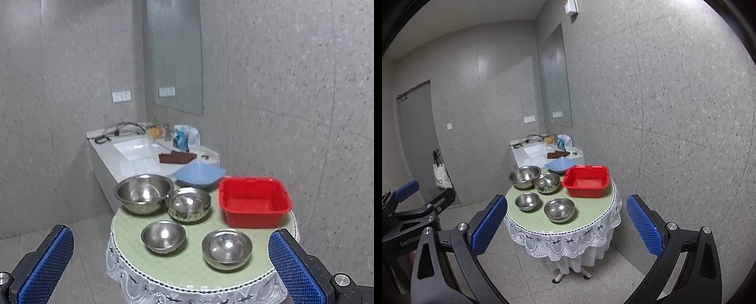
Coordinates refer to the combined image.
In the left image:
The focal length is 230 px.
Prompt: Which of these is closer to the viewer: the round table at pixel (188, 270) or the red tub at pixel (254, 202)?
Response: Should be the round table.

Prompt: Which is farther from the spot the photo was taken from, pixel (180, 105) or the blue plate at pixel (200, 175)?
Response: It would be pixel (180, 105).

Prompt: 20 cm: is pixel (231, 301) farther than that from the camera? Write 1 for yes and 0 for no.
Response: 1

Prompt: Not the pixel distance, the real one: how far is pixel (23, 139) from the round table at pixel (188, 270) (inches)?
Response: My estimate is 73.7 in.

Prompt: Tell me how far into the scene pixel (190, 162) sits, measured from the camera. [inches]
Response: Its depth is about 53.5 in.

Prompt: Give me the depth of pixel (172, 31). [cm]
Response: Roughly 152.0 cm from the viewpoint.

